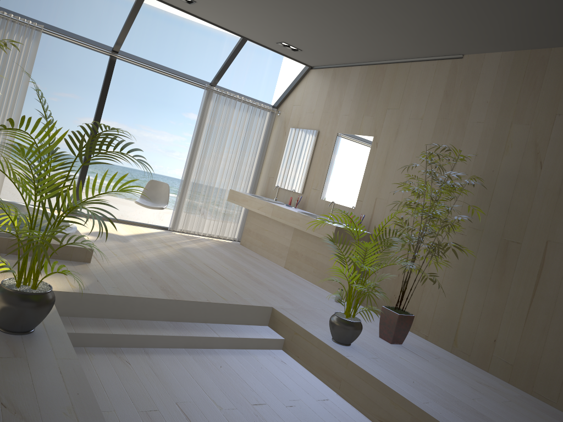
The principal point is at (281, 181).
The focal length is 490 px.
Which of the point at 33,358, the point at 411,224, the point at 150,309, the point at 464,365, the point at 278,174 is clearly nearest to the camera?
the point at 33,358

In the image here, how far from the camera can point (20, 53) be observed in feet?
17.8

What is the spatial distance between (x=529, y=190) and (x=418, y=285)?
1360 millimetres

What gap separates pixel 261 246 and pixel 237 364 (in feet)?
10.8

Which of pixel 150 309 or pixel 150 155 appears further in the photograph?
pixel 150 155

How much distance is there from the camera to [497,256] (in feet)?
13.5

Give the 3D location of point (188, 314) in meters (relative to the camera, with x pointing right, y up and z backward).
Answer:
(-0.73, -1.04, -3.81)

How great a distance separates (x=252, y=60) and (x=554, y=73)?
14030 mm

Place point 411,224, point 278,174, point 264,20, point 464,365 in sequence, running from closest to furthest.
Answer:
point 464,365 → point 411,224 → point 264,20 → point 278,174

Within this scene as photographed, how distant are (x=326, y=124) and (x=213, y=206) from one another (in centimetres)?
202

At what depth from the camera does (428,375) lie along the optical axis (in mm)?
3511

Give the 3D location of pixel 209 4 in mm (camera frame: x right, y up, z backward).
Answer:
(-790, 1944, -5320)

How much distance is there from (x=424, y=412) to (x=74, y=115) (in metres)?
15.0

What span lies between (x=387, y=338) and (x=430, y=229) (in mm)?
980

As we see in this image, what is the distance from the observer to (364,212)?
550 centimetres

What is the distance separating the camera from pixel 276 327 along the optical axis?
4154 millimetres

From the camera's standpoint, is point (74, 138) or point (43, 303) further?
point (74, 138)

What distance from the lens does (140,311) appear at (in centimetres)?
359

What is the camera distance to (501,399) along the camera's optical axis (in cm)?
340

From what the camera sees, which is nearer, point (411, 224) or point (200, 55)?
point (411, 224)

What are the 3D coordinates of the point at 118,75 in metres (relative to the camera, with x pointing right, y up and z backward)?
(-5.31, 3.48, -15.85)

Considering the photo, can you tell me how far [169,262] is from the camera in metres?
4.93

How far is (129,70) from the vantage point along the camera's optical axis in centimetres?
1599
